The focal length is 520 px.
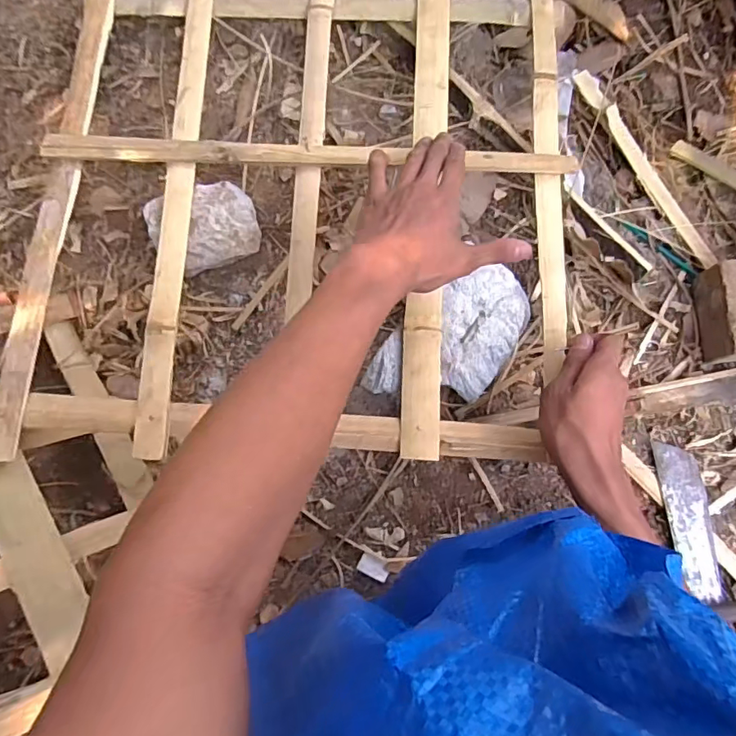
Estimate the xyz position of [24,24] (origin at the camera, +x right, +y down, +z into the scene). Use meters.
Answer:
(-0.379, -0.386, 0.645)

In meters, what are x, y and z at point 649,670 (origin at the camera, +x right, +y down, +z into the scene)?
(0.090, 0.096, 0.153)

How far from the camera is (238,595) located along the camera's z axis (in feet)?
0.78

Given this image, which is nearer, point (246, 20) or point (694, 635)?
point (694, 635)

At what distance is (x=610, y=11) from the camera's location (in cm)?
58.1

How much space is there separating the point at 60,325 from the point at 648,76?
71.2 centimetres

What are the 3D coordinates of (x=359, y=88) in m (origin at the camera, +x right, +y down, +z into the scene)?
(-0.005, -0.320, 0.605)

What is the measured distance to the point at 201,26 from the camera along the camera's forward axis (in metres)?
0.58

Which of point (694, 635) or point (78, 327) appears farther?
point (78, 327)

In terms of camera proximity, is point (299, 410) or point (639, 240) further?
point (639, 240)

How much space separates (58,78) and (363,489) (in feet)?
1.86

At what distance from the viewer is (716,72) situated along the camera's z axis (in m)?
0.55

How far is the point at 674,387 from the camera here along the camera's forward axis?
1.647 ft

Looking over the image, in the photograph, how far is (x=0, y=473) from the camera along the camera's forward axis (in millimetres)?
495

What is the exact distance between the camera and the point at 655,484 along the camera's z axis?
0.50 m

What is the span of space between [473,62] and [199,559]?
23.87 inches

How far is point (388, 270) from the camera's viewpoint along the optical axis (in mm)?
379

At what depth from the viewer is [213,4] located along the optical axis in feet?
1.94

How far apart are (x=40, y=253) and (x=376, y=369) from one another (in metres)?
0.33

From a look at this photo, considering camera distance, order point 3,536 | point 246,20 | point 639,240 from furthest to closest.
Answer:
point 246,20
point 639,240
point 3,536

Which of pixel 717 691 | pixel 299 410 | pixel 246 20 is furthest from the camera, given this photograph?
pixel 246 20

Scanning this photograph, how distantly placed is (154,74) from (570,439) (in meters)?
0.59

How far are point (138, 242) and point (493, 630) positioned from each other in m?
0.54
